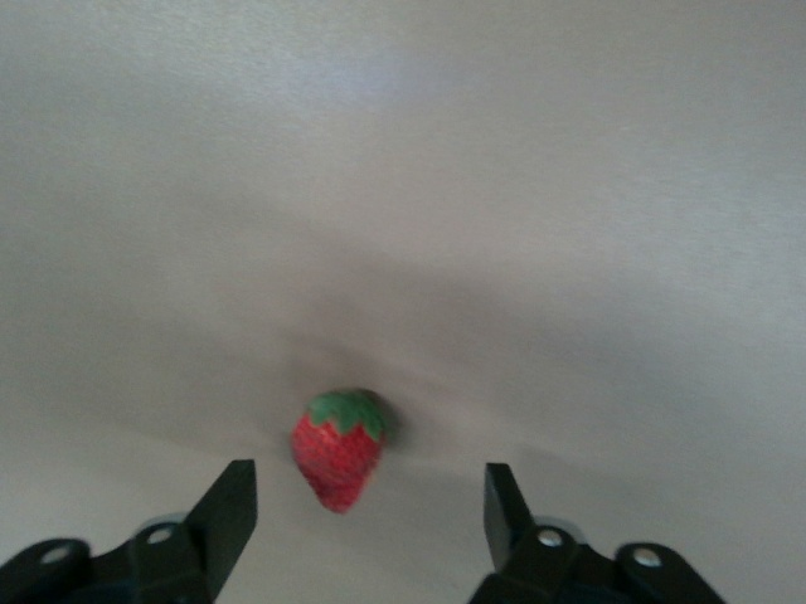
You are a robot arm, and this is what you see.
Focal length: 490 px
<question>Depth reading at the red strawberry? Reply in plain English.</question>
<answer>Its depth is about 0.156 metres.</answer>
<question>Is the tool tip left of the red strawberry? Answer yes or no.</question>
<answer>no</answer>
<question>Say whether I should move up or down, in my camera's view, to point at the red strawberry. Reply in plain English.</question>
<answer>It's up.</answer>
